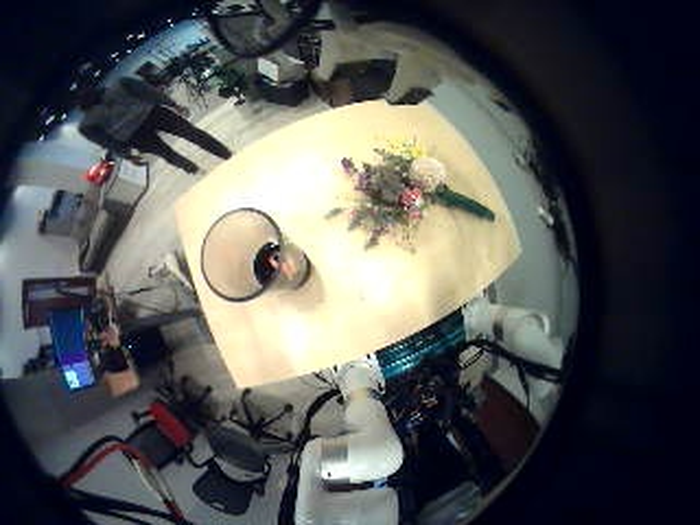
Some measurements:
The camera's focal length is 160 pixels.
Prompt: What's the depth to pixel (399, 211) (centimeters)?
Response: Maybe 30.4 cm.

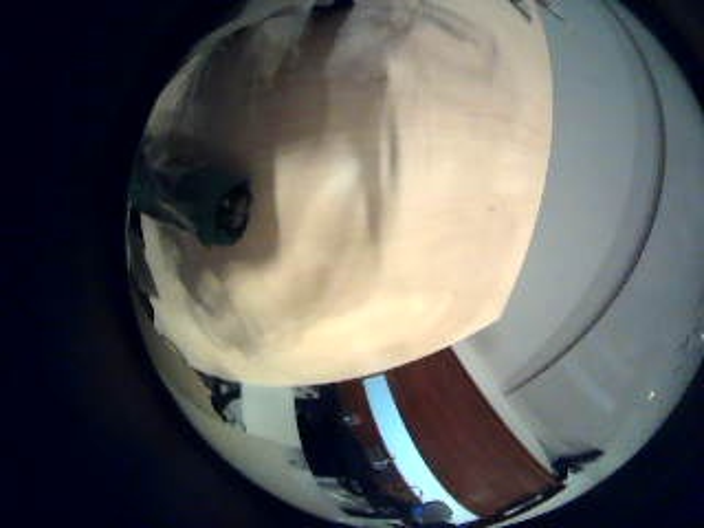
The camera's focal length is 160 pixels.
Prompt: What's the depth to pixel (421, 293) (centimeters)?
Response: Maybe 10.6 cm.

